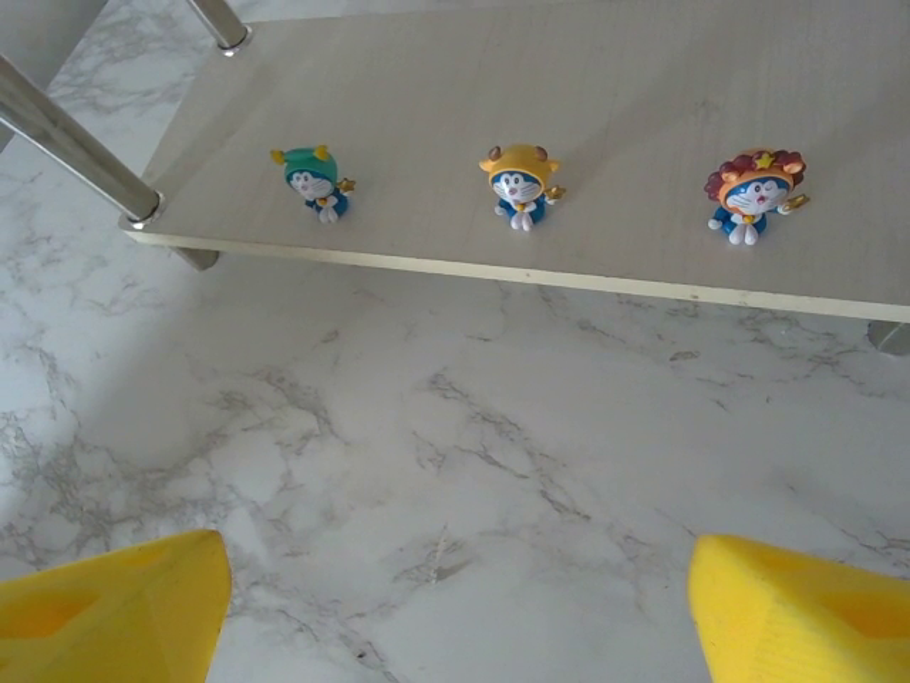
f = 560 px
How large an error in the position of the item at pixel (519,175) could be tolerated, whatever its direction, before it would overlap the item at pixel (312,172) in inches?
3.3
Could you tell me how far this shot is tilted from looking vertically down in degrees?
28
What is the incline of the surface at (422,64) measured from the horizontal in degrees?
0
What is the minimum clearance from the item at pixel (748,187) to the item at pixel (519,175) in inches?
2.6
